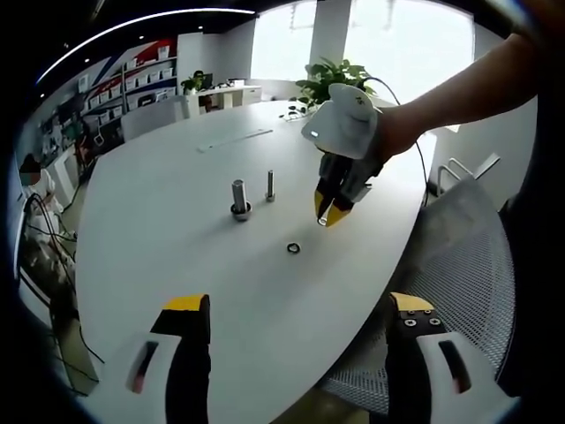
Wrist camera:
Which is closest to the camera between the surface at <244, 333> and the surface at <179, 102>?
the surface at <244, 333>
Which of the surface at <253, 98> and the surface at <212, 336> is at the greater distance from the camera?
the surface at <253, 98>
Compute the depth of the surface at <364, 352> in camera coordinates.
0.167 metres
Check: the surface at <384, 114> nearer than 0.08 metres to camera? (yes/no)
no
